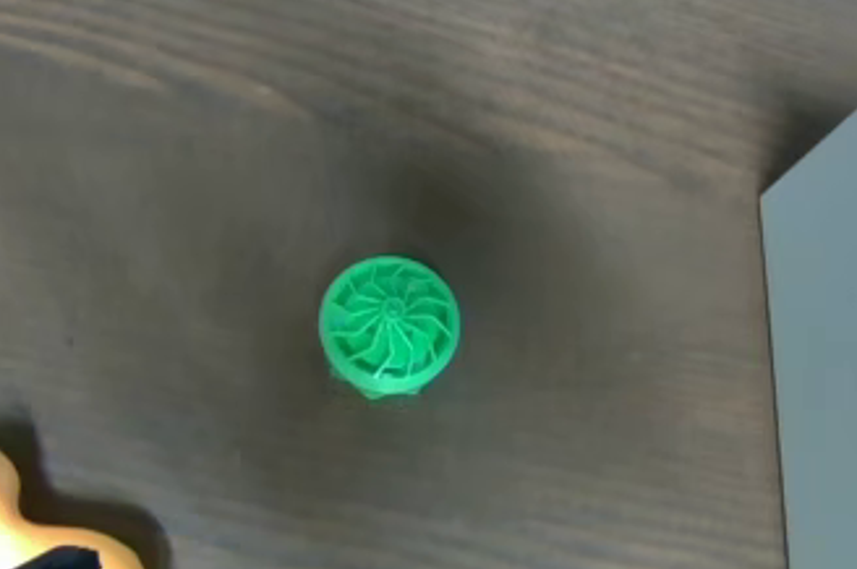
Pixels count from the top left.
Looking at the green round toy, how wide is it?
52 mm
Say the depth of the green round toy.
309 mm
